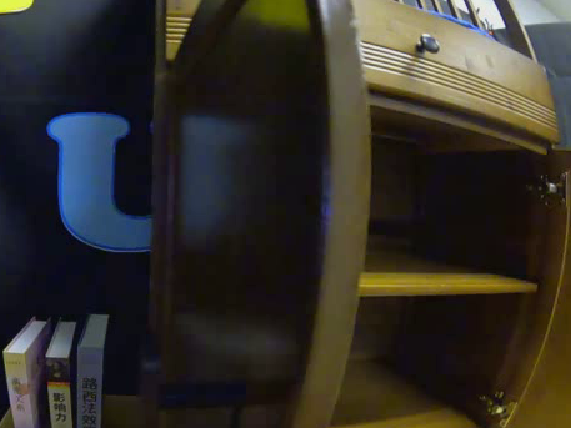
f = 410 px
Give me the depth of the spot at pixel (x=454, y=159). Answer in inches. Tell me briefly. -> It's roughly 29.7 in from the lens.
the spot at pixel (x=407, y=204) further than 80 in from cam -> no
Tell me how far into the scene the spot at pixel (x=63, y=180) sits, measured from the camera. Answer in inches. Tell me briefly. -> 27.1 in.
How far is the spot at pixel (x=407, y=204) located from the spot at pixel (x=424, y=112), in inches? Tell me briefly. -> 17.6 in
